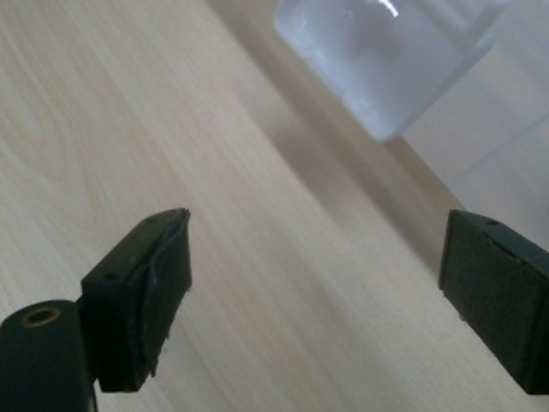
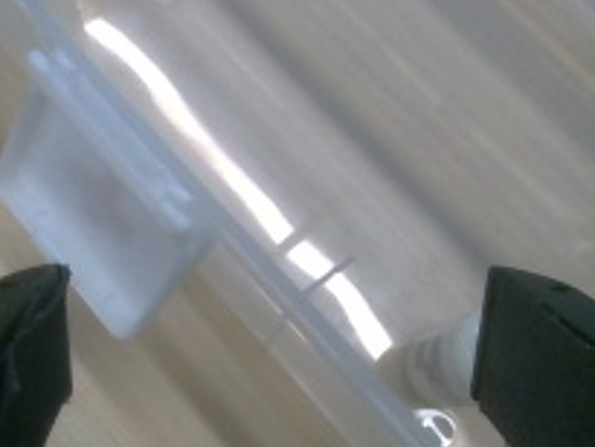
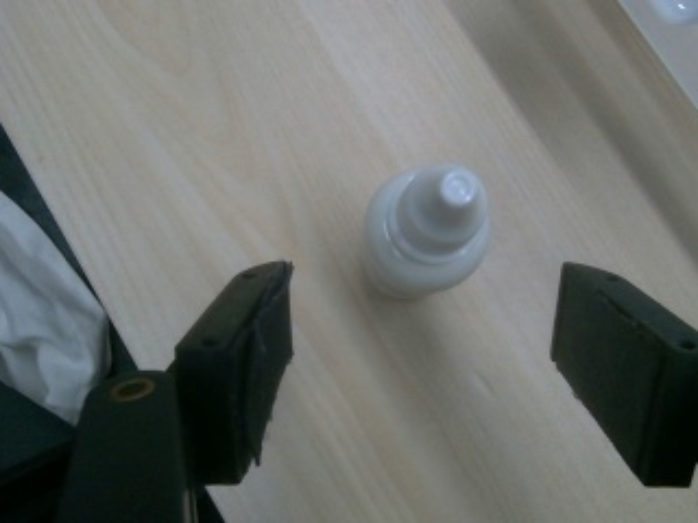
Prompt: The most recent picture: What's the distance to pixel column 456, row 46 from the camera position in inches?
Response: 6.6in

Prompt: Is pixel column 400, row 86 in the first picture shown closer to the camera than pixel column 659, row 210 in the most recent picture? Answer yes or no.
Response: Yes

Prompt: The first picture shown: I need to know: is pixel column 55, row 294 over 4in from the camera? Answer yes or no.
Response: Yes

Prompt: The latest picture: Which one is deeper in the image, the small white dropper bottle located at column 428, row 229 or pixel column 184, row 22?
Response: Pixel column 184, row 22

